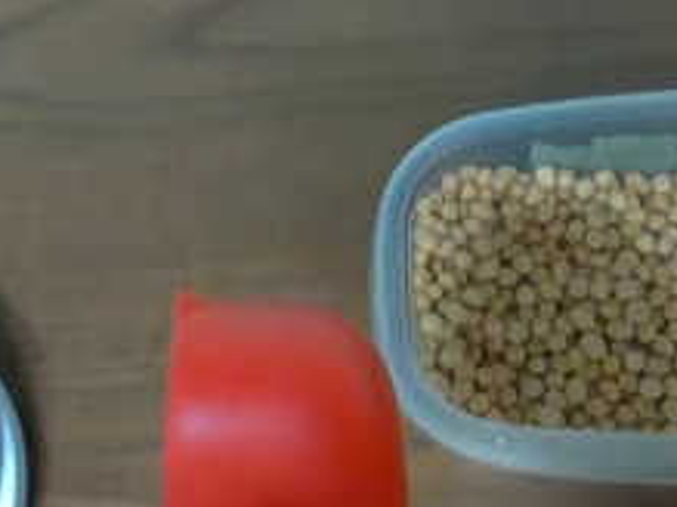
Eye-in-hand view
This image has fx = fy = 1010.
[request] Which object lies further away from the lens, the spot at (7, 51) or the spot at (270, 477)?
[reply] spot at (7, 51)
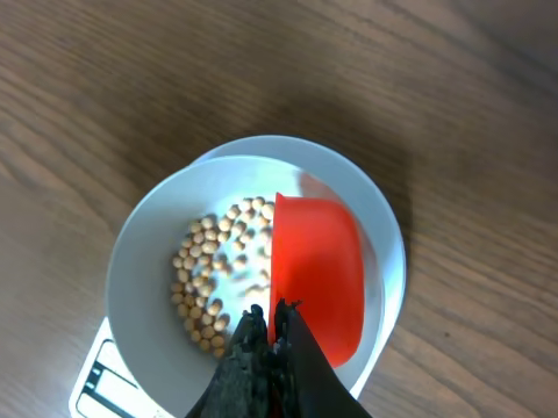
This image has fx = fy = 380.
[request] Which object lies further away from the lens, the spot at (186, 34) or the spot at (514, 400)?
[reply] spot at (186, 34)
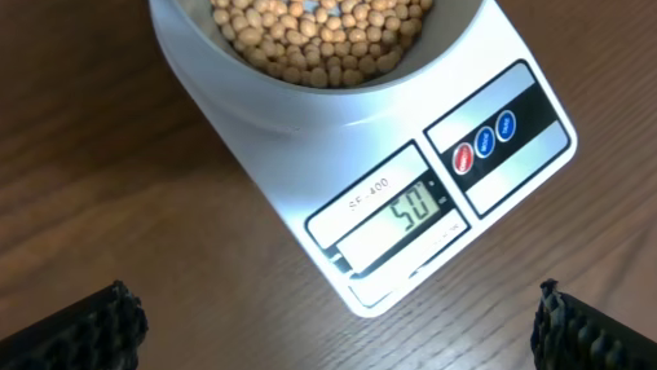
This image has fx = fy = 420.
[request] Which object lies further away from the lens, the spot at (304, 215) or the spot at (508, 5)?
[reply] spot at (508, 5)
